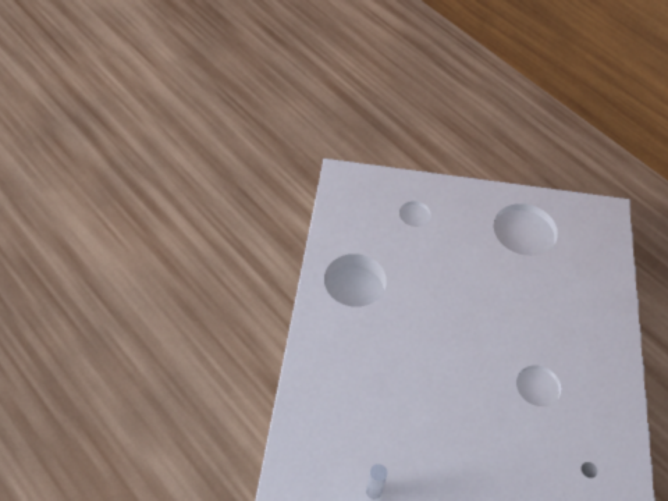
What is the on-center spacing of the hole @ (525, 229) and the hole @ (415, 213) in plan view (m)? about 0.057 m
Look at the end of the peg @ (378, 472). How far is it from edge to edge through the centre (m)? about 0.007 m
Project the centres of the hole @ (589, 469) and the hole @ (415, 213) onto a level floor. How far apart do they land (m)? about 0.150 m
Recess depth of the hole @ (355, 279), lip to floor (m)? about 0.011 m
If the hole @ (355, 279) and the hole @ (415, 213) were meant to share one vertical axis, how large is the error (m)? about 0.052 m
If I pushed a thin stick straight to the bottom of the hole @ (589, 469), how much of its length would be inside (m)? about 0.011 m
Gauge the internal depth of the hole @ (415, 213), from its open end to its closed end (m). about 0.003 m
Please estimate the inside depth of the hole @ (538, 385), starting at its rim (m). about 0.003 m
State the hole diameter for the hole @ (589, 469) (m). about 0.007 m
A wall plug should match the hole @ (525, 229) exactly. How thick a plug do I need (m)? about 0.033 m
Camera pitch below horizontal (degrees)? about 56°
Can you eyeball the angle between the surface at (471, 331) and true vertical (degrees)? about 90°
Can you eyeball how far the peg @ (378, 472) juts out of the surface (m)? about 0.024 m
